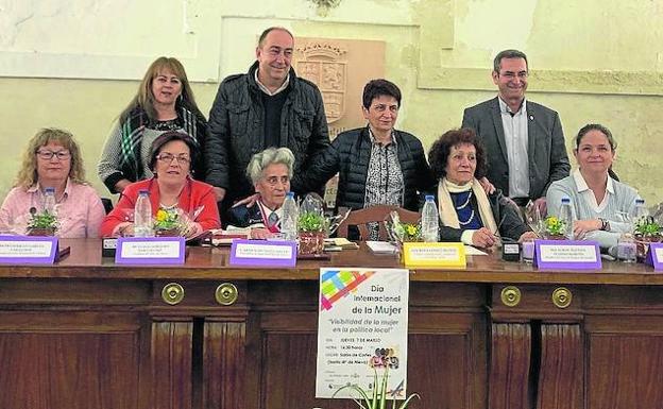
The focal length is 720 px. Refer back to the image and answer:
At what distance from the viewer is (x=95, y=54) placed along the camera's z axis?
16.0ft

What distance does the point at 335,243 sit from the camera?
9.17 feet

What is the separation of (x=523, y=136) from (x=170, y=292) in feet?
7.86

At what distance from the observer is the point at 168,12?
16.1ft

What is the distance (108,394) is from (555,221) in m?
1.55

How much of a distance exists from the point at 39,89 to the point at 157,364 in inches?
130

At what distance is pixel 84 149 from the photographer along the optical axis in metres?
4.98

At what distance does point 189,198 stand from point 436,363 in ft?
4.33

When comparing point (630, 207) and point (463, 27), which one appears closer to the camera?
point (630, 207)

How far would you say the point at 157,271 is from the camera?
2174 mm

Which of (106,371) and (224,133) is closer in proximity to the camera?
(106,371)

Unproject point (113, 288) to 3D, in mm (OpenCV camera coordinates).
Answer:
(-676, 260, 2234)

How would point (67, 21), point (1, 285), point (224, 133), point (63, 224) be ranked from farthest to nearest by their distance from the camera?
point (67, 21) → point (224, 133) → point (63, 224) → point (1, 285)

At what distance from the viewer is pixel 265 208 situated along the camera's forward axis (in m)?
3.23

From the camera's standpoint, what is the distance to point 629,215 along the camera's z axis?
3.00m

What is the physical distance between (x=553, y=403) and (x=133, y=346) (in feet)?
4.38

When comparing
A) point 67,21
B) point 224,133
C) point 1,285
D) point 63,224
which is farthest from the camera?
point 67,21

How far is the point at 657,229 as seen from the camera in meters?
2.46

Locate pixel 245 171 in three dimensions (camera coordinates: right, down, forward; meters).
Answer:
(-0.43, -0.17, 3.62)

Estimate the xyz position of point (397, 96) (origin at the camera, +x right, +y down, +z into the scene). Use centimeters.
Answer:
(32, -52, 345)

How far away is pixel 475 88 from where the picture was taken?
16.8 ft

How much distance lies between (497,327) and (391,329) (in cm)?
34

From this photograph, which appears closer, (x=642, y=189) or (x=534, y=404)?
(x=534, y=404)
